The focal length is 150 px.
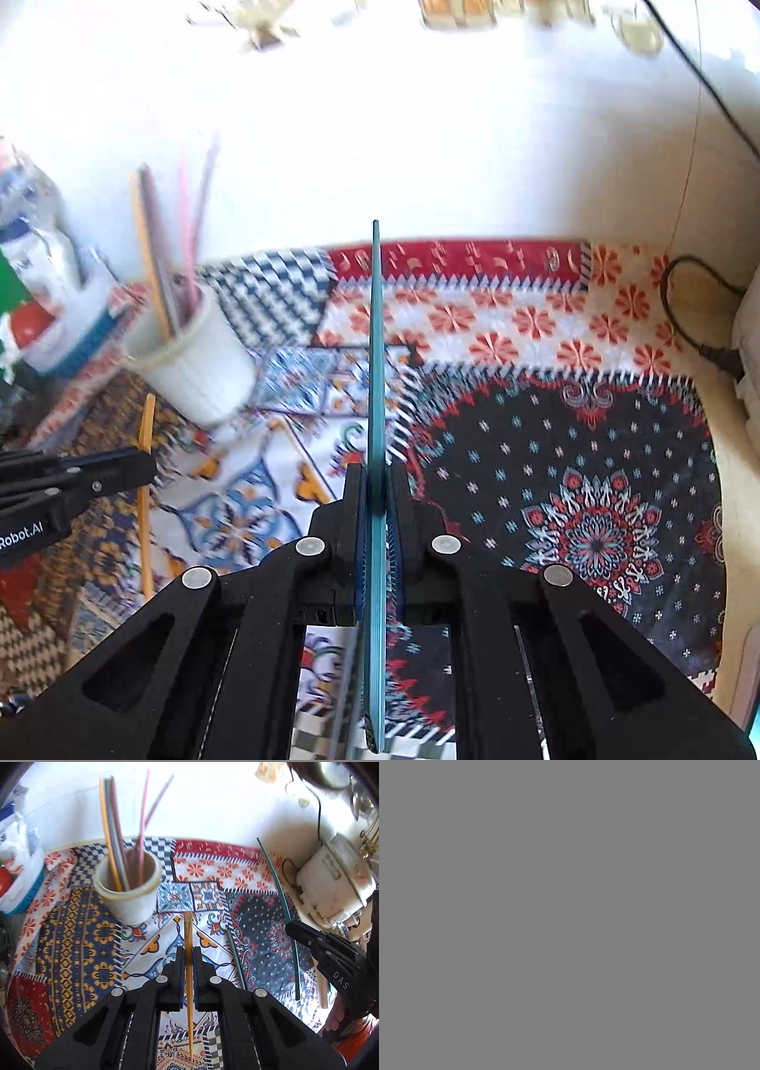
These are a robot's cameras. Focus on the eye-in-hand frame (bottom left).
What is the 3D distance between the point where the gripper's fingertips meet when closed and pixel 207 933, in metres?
0.127

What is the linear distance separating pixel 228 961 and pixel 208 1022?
0.112 metres

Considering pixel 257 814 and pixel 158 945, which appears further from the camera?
pixel 257 814

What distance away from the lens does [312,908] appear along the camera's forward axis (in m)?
0.330

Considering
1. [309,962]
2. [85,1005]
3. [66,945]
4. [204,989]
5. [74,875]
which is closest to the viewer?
[204,989]

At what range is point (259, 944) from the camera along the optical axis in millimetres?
267

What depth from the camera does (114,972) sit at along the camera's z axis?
0.188 m

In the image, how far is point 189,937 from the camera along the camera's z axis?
0.126 metres

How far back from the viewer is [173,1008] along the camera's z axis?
0.067 meters

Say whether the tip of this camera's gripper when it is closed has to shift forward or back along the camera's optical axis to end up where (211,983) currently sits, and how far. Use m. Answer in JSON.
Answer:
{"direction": "back", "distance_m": 0.054}

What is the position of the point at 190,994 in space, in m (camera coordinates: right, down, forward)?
(0.001, 0.075, 0.123)

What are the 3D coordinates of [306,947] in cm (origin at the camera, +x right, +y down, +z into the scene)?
(31.9, 9.1, 29.7)

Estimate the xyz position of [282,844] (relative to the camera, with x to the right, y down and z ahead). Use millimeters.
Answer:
(281, -212, 336)

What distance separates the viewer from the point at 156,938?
0.229 metres

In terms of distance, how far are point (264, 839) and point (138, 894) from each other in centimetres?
36.3

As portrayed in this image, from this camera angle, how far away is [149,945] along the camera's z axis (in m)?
0.220

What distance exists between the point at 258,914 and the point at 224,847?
183 mm

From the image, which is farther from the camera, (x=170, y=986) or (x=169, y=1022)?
(x=169, y=1022)

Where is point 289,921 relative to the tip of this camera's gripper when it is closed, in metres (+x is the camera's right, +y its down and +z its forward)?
(0.122, -0.026, 0.018)

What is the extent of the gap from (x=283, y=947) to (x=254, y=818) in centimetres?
31.0

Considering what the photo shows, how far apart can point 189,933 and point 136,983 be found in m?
0.131

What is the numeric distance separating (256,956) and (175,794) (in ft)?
1.147

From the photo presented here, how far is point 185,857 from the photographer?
331 millimetres

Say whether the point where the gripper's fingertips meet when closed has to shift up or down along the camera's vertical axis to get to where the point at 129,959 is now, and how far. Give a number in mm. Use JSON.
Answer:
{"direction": "down", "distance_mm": 34}

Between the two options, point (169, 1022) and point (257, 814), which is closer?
point (169, 1022)

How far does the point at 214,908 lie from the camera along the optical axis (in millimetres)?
279

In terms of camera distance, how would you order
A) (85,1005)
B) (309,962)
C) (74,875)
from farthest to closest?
(309,962), (74,875), (85,1005)
